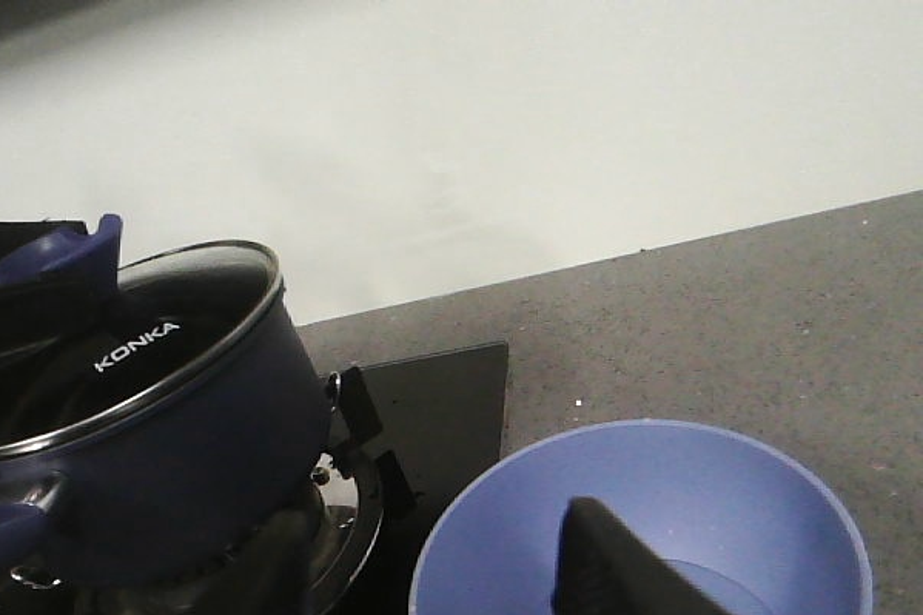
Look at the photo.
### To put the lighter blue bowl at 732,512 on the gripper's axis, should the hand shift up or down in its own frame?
down

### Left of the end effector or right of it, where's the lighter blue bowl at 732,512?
right

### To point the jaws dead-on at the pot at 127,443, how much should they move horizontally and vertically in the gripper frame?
11.9 centimeters to the left / 6.6 centimeters down

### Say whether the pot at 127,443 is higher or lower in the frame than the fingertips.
higher

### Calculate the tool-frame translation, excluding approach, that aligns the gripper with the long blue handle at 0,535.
15.7 centimeters to the left / 8.8 centimeters down

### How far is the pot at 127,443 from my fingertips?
21.7 centimeters

